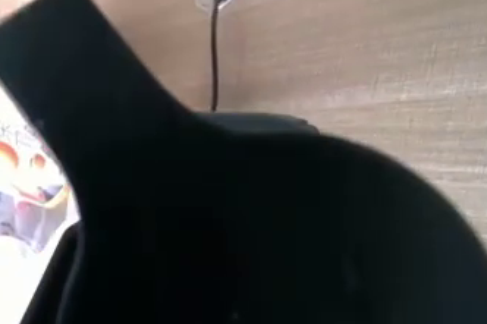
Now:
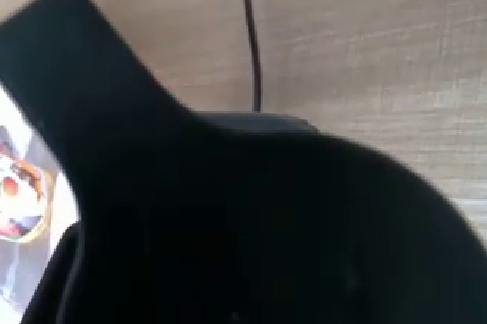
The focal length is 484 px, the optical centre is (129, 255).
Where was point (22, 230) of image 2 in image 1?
[48, 196]
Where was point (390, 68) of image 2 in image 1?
[309, 79]
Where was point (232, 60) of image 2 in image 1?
[208, 71]
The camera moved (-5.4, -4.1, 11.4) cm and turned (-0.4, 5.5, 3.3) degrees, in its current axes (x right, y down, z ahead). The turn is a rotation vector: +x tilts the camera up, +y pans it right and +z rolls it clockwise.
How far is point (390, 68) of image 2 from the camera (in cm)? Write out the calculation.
Same point in image 1: (309, 79)
Lens distortion: small
With the camera's turn undone = (309, 79) rotated by (0.4, -5.5, -3.3) degrees = (248, 72)
Disparity in x = 248 - 390 = -142 px
Pixels from centre = 248 - 129 = 119 px
Depth = (focal length × move right - pixels from centre × move ahead) / disparity = (484 × (-5.4) - 119 × 11.4) / (-142) = (-2613.6 - 1356.6) / (-142) = -3970.2 / (-142) = 28.0 cm
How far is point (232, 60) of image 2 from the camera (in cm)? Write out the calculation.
Same point in image 1: (208, 71)
Lens distortion: small
With the camera's turn undone = (208, 71) rotated by (0.4, -5.5, -3.3) degrees = (150, 66)
Disparity in x = 150 - 232 = -82 px
Pixels from centre = 150 - 129 = 21 px
Depth = (focal length × move right - pixels from centre × move ahead) / disparity = (484 × (-5.4) - 21 × 11.4) / (-82) = (-2613.6 - 239.4) / (-82) = -2853 / (-82) = 34.8 cm
